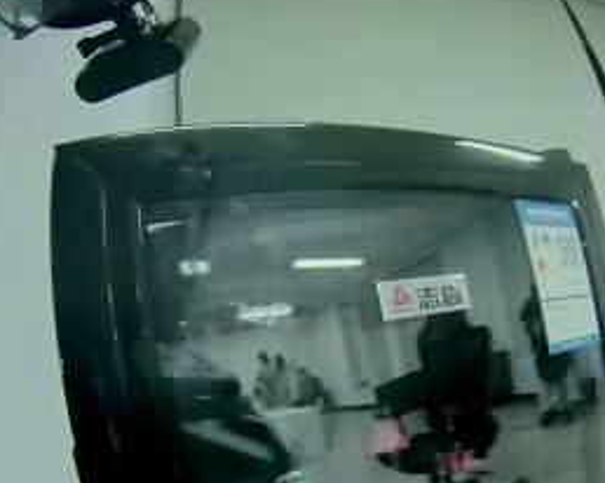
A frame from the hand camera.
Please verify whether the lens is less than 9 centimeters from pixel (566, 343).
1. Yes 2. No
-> 2
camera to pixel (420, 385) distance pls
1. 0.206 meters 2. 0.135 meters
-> 1
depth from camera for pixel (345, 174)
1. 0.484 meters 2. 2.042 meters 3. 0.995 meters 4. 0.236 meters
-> 4
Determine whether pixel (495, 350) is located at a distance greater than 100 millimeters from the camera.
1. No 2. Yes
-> 2
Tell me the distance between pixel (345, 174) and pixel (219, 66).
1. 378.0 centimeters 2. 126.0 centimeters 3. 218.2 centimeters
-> 2
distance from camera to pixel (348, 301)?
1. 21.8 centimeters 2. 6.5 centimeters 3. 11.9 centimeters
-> 1
